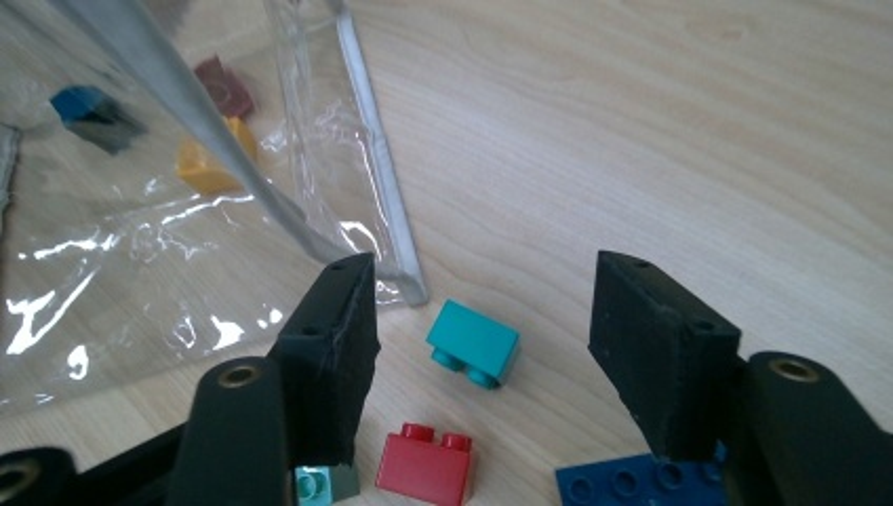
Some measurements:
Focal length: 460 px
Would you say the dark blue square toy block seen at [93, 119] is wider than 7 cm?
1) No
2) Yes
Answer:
1
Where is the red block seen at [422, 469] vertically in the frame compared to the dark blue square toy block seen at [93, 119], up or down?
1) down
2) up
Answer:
1
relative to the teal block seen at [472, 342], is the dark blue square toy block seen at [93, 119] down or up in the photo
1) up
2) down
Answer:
1
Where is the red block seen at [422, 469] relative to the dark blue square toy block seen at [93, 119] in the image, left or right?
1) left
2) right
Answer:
2
